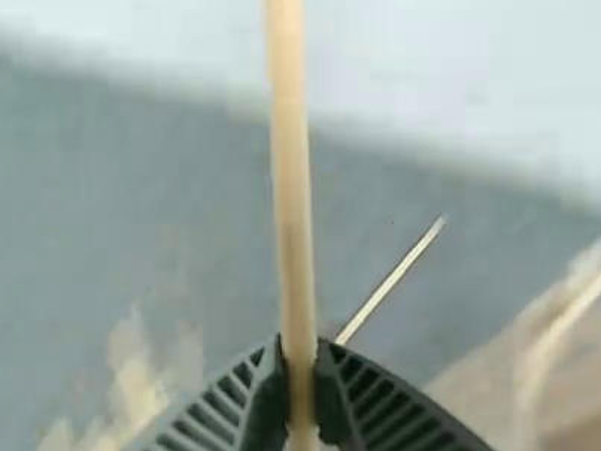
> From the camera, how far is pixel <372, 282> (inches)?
The depth is 16.2 in.
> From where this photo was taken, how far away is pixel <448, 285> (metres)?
Depth: 0.433 m.
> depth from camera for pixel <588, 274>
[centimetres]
Around 49.0 cm.
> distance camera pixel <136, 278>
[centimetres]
That's 35.7 cm.
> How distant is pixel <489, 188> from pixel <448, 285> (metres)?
Close to 0.101 m.
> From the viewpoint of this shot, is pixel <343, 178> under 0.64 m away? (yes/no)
Yes
